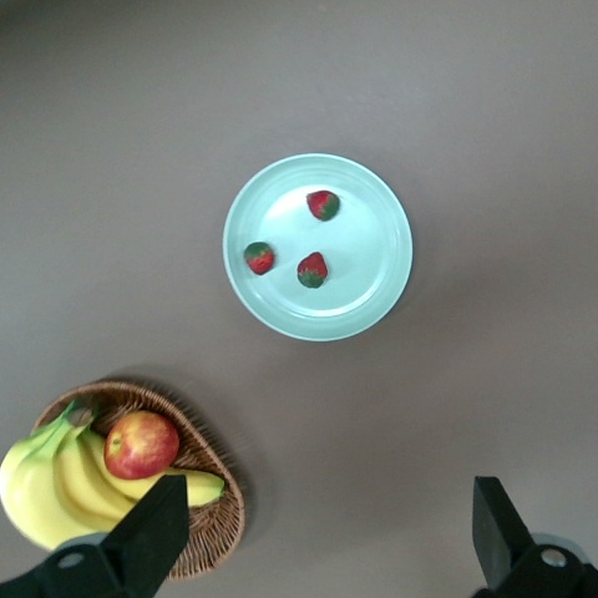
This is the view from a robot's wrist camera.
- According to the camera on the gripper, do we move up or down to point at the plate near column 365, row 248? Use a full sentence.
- To point right at the plate, the image-frame shift for the gripper is up.
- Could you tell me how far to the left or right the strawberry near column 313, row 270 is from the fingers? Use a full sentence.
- To line the gripper up with the strawberry near column 313, row 270, it needs to move 4.2 centimetres left.
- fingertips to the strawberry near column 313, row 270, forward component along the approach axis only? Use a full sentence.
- Ignoring sideways offset, the strawberry near column 313, row 270 is ahead of the fingertips along the gripper's pointing direction by 34.7 centimetres.
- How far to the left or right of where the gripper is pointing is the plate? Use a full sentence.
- The lateral move that lines the hand up with the plate is 1.3 centimetres right.
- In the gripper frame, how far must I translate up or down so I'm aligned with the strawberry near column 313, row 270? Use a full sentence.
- Looking through the wrist camera, the vertical separation between the gripper's forward line and the strawberry near column 313, row 270 is 6.7 centimetres up.
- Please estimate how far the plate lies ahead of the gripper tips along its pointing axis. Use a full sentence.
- The along-axis distance from the fingertips to the plate works out to 36.9 centimetres.
